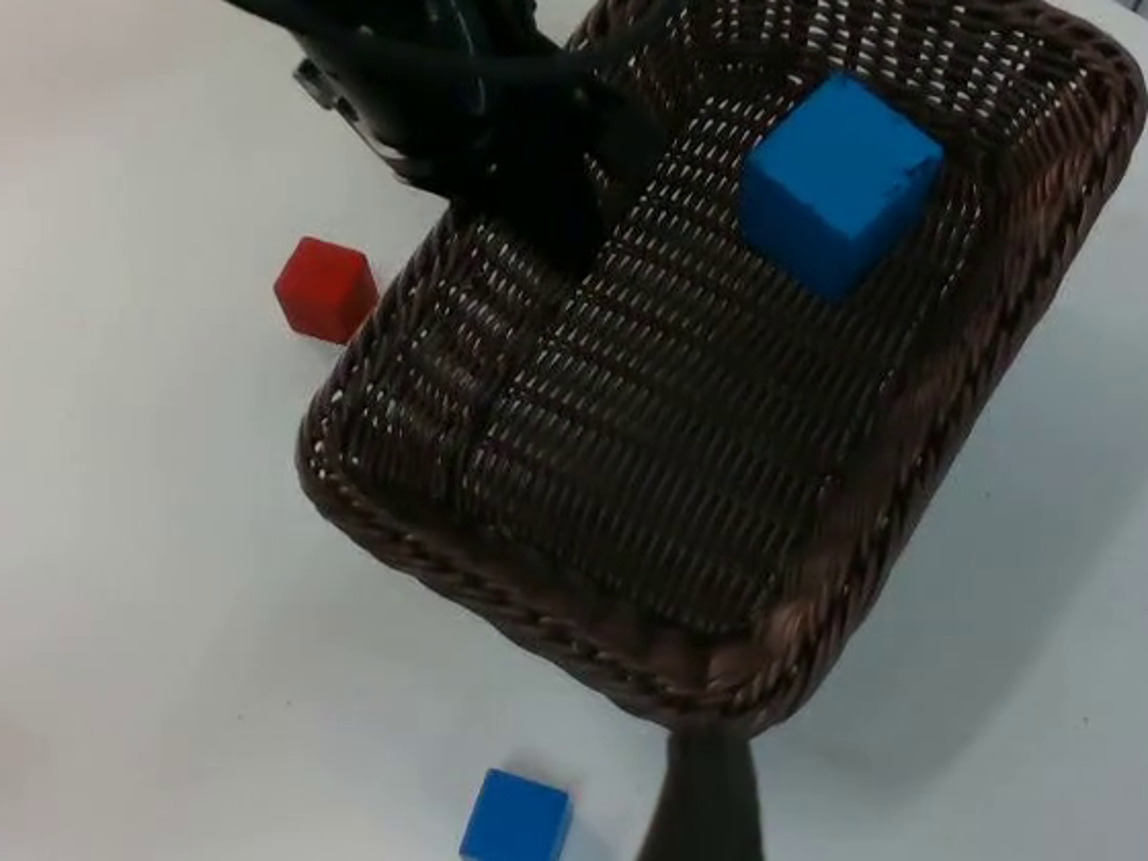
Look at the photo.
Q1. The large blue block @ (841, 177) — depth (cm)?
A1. 46.5

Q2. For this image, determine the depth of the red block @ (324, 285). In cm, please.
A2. 49.8

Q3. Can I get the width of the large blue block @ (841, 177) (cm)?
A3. 7.3

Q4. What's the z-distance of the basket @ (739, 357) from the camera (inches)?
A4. 19.5

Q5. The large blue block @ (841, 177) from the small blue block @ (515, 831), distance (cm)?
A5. 26.1

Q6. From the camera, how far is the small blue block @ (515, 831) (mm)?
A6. 404

